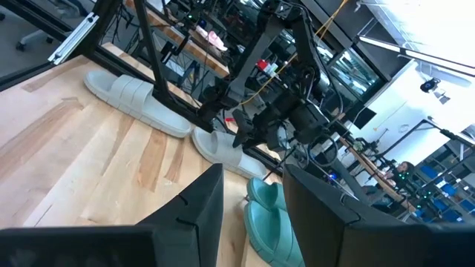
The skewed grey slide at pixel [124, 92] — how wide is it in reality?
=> 0.084 meters
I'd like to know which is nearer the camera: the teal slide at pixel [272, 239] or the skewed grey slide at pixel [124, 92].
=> the teal slide
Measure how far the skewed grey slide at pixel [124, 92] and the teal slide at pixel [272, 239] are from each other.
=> 0.420 meters
